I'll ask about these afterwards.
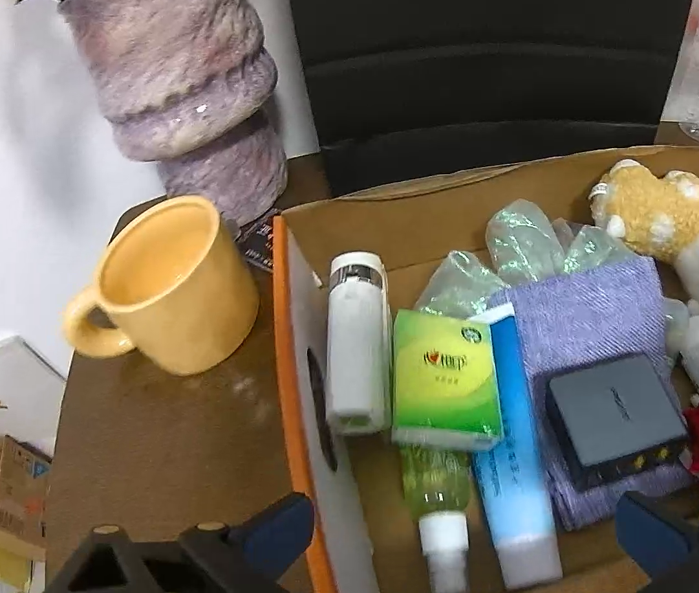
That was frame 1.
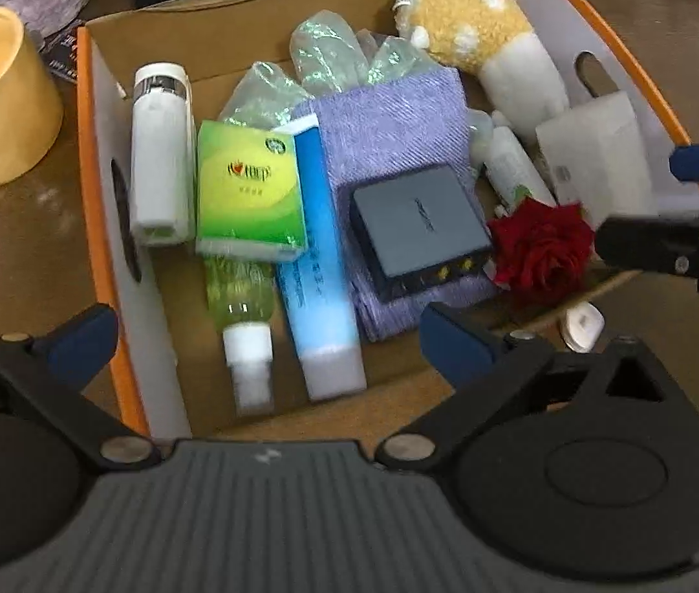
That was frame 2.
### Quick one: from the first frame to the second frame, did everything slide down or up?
Up.

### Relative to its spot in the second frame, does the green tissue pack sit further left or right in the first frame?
Right.

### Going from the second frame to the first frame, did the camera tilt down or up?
Up.

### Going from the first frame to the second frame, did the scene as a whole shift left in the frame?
Yes.

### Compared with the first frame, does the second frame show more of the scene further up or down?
Down.

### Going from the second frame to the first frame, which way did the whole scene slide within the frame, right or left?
Right.

